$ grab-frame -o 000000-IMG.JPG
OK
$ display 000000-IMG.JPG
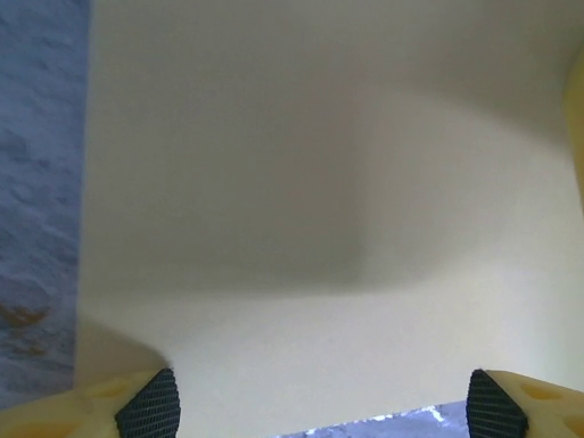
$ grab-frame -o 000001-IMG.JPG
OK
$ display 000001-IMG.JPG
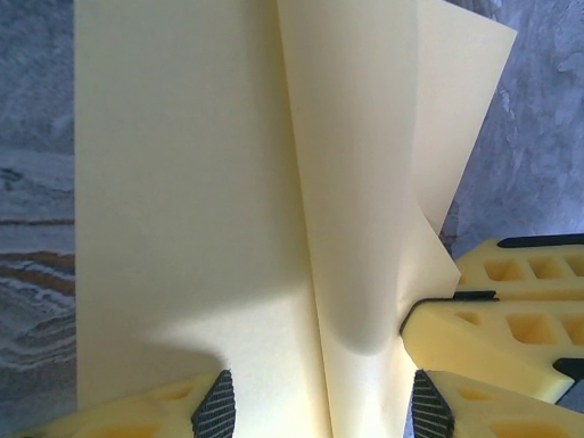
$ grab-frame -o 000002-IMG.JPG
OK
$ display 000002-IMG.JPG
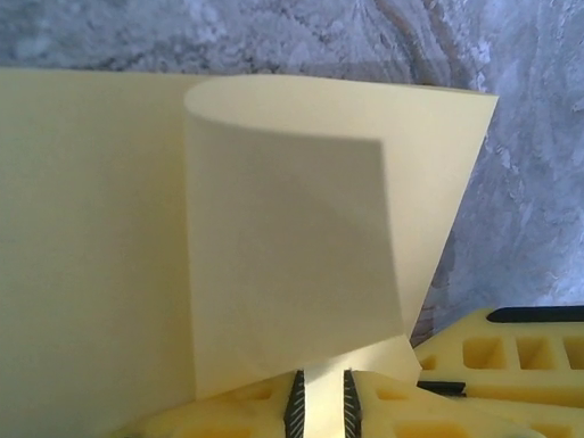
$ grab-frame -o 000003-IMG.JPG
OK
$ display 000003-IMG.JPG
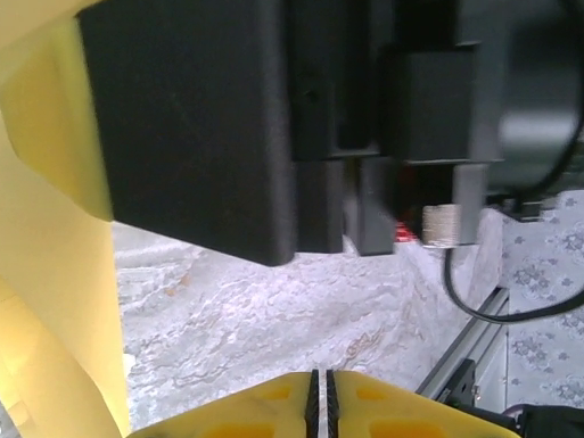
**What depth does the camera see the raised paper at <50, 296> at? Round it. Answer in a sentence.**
The camera is separated from the raised paper at <50, 296> by 13 cm.

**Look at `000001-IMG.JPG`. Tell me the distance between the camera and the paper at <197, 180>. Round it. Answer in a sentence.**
The paper at <197, 180> sits 7 cm from the camera.

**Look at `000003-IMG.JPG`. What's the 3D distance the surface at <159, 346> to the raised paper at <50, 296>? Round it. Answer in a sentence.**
The real-world distance between the surface at <159, 346> and the raised paper at <50, 296> is approximately 5 cm.

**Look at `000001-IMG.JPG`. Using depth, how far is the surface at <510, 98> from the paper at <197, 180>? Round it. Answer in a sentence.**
The vector from the surface at <510, 98> to the paper at <197, 180> has a length of 11 cm.

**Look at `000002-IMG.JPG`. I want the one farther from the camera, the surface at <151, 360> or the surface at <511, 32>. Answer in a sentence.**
Out of the surface at <151, 360> and the surface at <511, 32>, the one further from the camera is the surface at <511, 32>.

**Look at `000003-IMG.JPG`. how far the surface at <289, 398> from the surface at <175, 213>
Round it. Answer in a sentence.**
Going straight from the surface at <289, 398> to the surface at <175, 213> covers 4 cm.

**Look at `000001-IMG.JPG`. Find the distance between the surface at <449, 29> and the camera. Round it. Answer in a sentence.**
The photo places the surface at <449, 29> at a depth of 10 cm.

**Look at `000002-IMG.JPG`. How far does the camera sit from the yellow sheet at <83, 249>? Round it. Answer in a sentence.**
The estimated depth of the yellow sheet at <83, 249> from the camera is 5 cm.

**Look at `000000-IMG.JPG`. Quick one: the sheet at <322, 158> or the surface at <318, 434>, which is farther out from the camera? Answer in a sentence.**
Between the surface at <318, 434> and the sheet at <322, 158>, the greater distance from the camera belongs to the surface at <318, 434>.

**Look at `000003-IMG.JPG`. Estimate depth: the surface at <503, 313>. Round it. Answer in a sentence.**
Along the camera's viewing axis, the surface at <503, 313> is 63 cm out.

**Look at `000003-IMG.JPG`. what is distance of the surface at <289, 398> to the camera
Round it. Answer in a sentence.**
The z-distance from the camera to the surface at <289, 398> is 8 cm.

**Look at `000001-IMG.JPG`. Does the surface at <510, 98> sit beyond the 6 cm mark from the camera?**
yes

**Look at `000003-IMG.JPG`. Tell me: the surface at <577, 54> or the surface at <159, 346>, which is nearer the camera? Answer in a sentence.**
Of the surface at <577, 54> and the surface at <159, 346>, the shallower in depth is the surface at <577, 54>.

